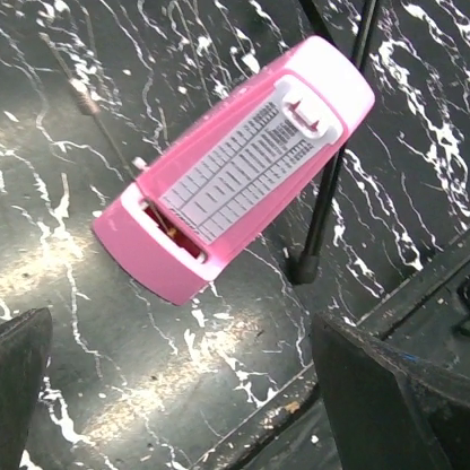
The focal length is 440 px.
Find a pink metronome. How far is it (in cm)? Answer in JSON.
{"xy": [177, 225], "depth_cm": 28.2}
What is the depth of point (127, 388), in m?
0.320
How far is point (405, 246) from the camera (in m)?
0.433
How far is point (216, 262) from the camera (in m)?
0.285
